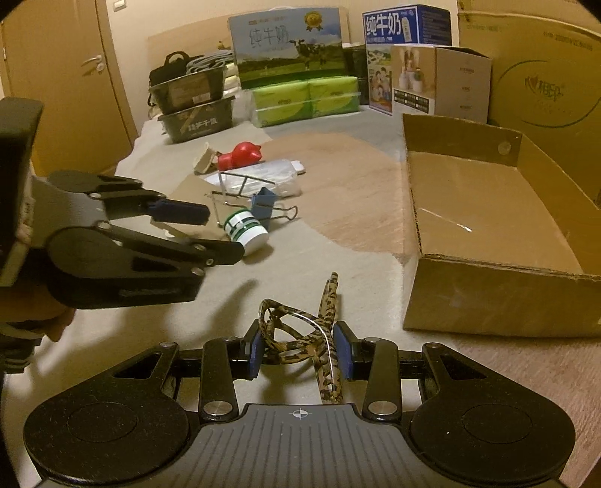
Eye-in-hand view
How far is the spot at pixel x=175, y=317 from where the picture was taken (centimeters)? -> About 20.8 centimeters.
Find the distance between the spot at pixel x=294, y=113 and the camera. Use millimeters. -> About 584 millimeters.
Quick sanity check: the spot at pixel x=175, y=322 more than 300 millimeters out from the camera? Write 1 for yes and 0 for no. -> 0
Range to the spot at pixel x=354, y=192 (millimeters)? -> About 317 millimeters.
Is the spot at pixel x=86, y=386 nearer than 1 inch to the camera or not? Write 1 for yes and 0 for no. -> 0
